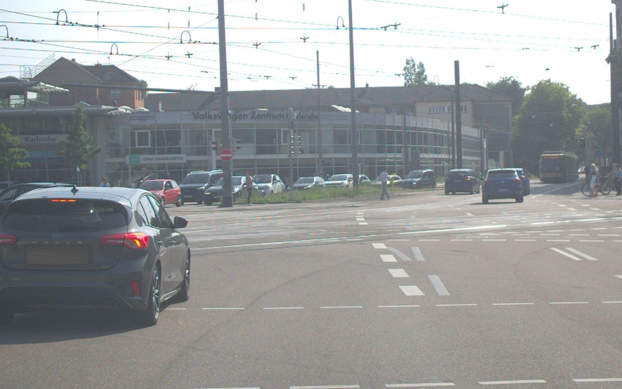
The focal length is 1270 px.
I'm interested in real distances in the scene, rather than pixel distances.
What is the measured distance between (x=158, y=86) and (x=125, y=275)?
160 feet

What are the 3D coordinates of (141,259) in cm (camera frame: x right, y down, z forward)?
(-165, 63, 1235)

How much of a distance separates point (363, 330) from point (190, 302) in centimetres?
318

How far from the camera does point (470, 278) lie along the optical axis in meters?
19.2

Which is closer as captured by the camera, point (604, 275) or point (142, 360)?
point (142, 360)

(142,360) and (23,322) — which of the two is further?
(23,322)

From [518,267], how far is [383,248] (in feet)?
14.5

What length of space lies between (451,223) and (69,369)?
986 inches

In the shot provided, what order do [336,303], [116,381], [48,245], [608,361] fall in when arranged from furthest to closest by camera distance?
[336,303] → [48,245] → [608,361] → [116,381]

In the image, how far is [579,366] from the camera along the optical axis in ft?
33.5

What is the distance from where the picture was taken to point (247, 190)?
6560 centimetres

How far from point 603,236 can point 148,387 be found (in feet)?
68.7

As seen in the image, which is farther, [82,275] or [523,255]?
[523,255]

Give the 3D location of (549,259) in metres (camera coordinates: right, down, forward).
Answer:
(4.28, 1.16, 22.66)

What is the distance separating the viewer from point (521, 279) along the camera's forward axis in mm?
19049

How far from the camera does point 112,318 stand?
41.2 feet

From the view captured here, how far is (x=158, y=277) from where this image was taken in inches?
502

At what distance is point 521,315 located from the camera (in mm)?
14265

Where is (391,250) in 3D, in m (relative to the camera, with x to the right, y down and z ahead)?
(1.58, 1.08, 24.71)

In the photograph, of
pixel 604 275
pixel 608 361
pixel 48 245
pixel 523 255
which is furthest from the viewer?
pixel 523 255

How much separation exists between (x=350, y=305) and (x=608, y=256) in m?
9.30

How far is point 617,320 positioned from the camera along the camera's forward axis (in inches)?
541

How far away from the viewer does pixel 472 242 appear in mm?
26642
